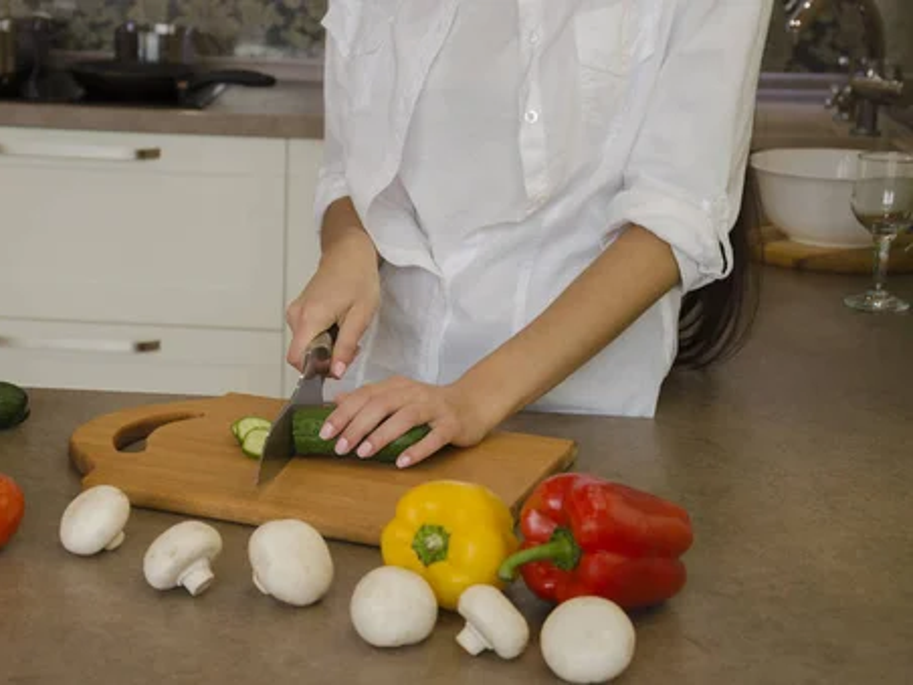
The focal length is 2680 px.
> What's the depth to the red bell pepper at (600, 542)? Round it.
Its depth is about 180 centimeters.
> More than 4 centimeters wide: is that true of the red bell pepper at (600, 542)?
Yes
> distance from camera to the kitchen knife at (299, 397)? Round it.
Depth: 207 centimeters.
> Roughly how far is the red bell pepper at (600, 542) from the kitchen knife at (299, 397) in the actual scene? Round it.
Roughly 35 centimeters in a straight line.
